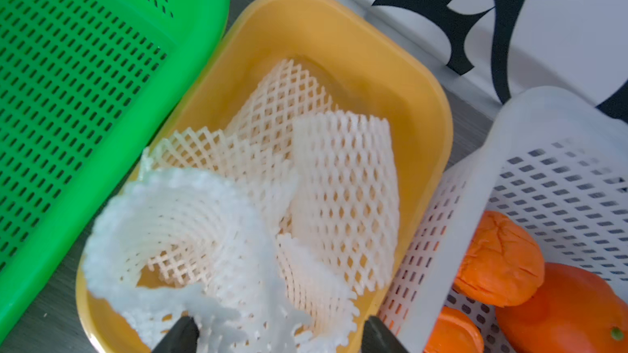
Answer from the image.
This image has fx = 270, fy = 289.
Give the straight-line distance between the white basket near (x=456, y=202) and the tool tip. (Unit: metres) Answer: 0.111 m
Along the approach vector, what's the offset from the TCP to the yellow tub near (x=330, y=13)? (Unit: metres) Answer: 0.153 m
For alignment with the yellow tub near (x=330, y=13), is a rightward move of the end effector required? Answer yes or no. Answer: yes
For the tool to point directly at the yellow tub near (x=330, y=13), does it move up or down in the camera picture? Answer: up
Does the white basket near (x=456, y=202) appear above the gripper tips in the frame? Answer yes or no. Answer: yes
